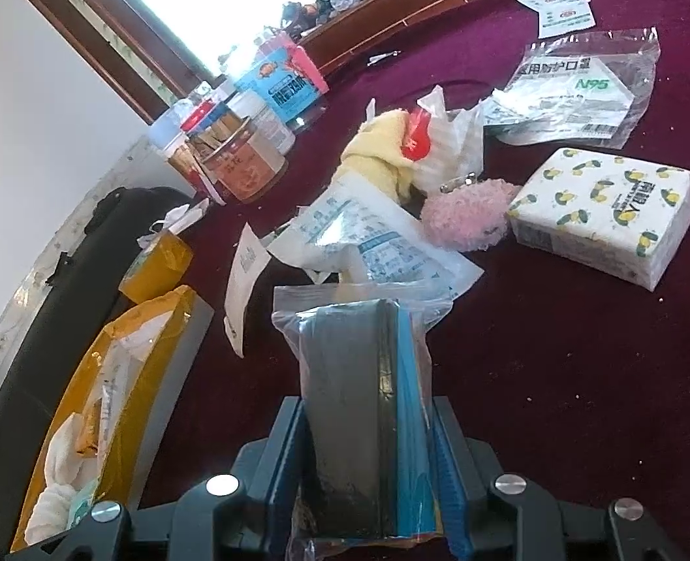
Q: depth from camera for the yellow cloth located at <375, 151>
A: 0.218 m
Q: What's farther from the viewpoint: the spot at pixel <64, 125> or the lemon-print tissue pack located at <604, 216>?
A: The spot at pixel <64, 125>
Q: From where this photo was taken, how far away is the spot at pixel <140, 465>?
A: 0.232 m
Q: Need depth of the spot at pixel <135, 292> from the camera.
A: 0.472 m
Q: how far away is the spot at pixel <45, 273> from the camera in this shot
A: 1.260 m
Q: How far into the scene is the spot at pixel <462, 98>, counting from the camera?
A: 0.331 m
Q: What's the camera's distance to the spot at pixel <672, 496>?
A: 0.075 m
